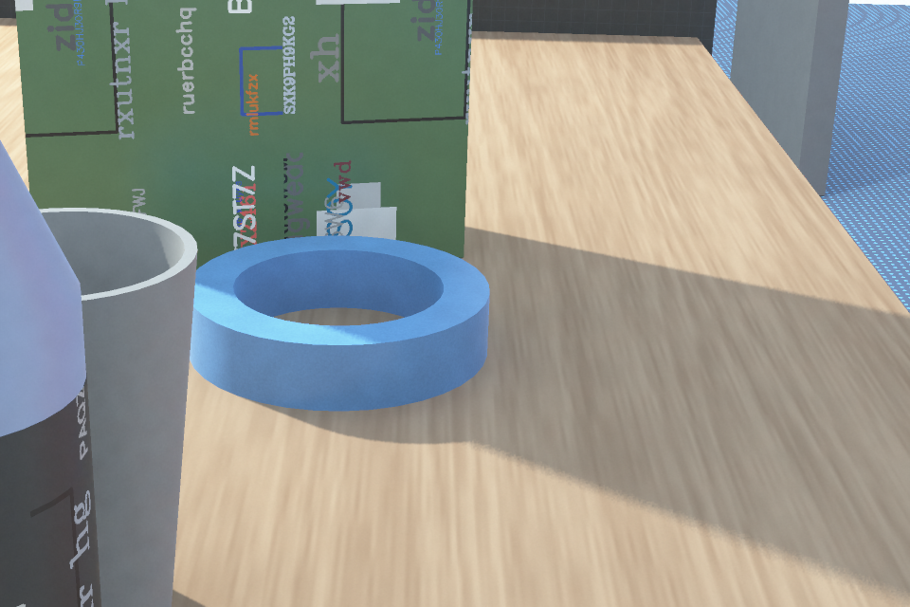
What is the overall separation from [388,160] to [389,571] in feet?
0.81

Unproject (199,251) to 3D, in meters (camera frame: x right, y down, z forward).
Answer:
(-0.104, -0.021, 0.620)

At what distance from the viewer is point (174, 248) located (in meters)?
0.38

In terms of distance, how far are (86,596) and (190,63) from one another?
0.33 meters

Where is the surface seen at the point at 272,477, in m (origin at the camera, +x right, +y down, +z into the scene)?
(-0.056, 0.053, 0.467)

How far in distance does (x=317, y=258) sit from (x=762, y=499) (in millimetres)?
207

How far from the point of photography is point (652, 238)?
68.5 centimetres

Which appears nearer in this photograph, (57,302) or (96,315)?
(57,302)

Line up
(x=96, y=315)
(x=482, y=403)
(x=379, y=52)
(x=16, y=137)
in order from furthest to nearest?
(x=16, y=137)
(x=379, y=52)
(x=482, y=403)
(x=96, y=315)

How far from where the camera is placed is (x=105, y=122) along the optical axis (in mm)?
590

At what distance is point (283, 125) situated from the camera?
61.0 centimetres

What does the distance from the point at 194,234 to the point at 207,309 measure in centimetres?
9.6

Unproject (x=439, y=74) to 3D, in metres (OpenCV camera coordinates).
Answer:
(-0.006, -0.093, 0.619)

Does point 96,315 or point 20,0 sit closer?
point 96,315

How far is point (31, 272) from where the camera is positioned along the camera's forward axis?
0.27m

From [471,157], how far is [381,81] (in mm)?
186

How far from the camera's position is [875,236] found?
8.826 feet

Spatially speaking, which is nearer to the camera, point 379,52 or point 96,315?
point 96,315

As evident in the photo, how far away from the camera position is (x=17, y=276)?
0.860ft

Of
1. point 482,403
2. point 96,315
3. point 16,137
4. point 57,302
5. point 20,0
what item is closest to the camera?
point 57,302

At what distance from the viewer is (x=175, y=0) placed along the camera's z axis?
1.905 feet

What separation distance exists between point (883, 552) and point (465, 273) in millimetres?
195

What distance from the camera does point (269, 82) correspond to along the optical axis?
1.975ft
